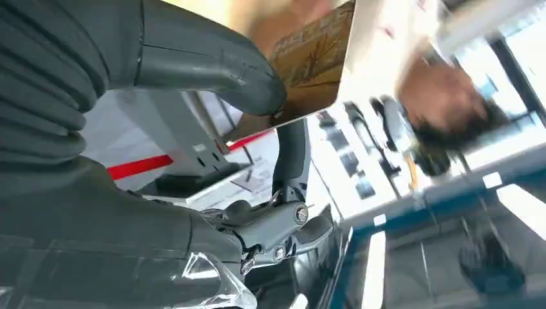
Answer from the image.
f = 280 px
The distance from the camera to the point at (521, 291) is 5 ft.
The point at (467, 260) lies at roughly 6 ft from the camera.
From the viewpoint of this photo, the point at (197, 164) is 4 ft away.
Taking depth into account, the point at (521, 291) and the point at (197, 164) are 7 ft apart.
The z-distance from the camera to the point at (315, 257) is 10 ft.
